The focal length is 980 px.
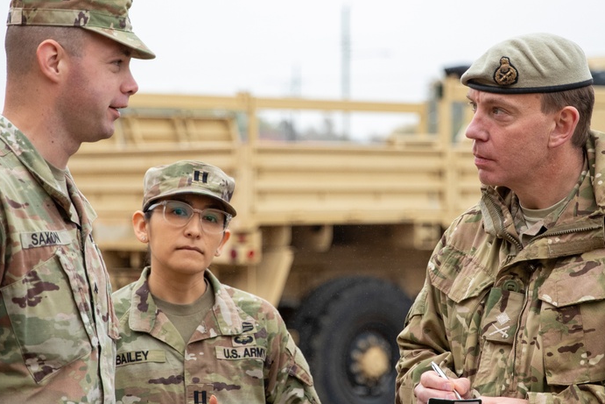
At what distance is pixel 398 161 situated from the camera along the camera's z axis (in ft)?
21.0

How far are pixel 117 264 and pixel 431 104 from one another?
2.65 metres

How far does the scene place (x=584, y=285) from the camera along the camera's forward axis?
223 cm

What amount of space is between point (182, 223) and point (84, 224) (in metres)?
0.75

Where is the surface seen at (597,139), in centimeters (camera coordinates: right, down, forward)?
(74, -16, 245)

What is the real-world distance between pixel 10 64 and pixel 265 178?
155 inches

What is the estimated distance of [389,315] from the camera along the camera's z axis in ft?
21.3

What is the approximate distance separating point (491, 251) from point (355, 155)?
151 inches

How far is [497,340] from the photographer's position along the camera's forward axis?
2343 millimetres

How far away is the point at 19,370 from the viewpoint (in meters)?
1.91

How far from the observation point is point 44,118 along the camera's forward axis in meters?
2.07

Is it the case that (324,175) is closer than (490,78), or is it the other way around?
(490,78)

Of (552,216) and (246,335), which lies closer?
(552,216)

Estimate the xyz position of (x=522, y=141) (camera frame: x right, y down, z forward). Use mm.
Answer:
(527, -145, 2347)

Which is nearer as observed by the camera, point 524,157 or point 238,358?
point 524,157

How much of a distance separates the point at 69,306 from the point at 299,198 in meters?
4.09

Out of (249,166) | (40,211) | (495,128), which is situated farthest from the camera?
(249,166)

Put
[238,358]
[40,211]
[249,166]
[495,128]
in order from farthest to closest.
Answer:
[249,166] > [238,358] > [495,128] > [40,211]

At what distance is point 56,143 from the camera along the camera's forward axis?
210 centimetres

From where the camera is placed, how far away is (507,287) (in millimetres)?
2373

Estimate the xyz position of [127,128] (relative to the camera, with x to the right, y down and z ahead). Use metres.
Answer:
(-1.24, -0.52, 6.92)

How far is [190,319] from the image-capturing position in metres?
2.88

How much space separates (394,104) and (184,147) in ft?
5.50
